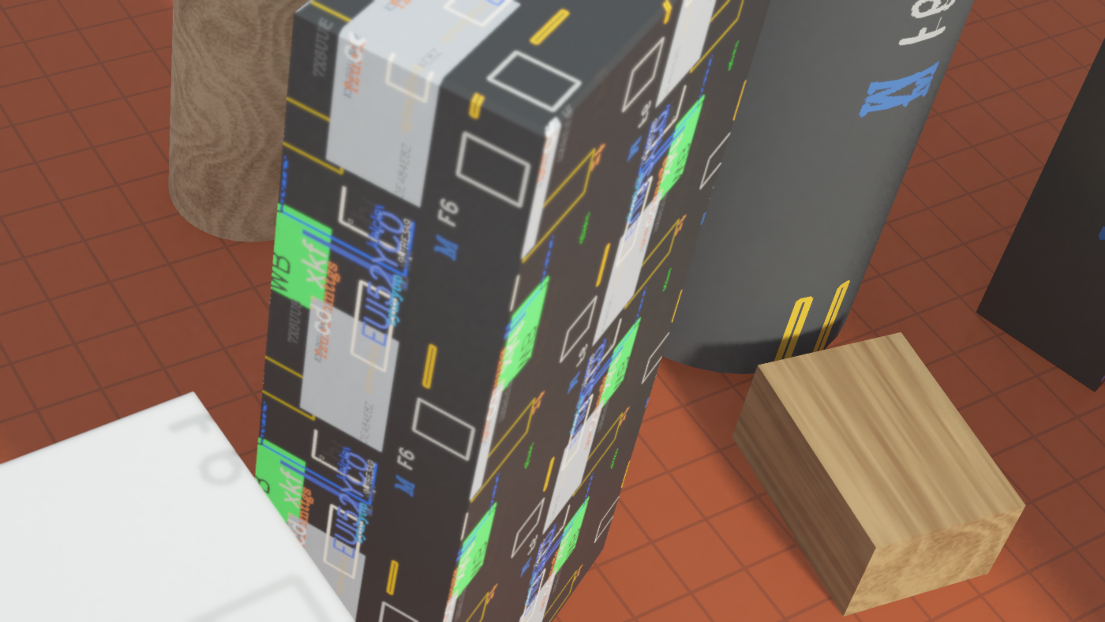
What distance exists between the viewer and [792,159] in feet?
1.325

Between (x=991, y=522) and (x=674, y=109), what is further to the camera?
(x=991, y=522)

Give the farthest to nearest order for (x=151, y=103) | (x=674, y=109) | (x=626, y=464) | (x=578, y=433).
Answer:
1. (x=151, y=103)
2. (x=626, y=464)
3. (x=578, y=433)
4. (x=674, y=109)

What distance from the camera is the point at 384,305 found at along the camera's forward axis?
266 mm

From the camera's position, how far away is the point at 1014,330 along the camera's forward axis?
48.5cm

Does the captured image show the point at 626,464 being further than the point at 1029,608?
No

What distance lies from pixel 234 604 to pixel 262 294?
314mm

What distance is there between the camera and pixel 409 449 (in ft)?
0.930

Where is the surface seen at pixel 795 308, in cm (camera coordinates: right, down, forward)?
(5.7, -0.1, 44.0)

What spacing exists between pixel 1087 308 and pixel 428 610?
0.743ft

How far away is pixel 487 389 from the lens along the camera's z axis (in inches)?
10.48

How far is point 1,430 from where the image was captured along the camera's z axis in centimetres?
41.3

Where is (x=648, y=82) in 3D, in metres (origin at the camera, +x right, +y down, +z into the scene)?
(0.013, -0.032, 0.263)

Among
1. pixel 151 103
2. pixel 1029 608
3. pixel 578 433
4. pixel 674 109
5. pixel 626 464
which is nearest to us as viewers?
pixel 674 109

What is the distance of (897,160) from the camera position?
419 millimetres

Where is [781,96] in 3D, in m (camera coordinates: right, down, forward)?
(0.048, -0.045, 0.392)

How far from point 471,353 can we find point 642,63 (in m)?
0.047

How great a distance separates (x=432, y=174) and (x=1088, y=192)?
249 mm

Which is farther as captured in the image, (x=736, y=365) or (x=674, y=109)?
(x=736, y=365)

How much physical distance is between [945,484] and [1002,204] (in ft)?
0.447

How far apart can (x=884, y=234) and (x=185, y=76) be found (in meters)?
0.192

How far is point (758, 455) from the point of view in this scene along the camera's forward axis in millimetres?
437

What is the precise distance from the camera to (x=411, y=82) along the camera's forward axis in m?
0.238
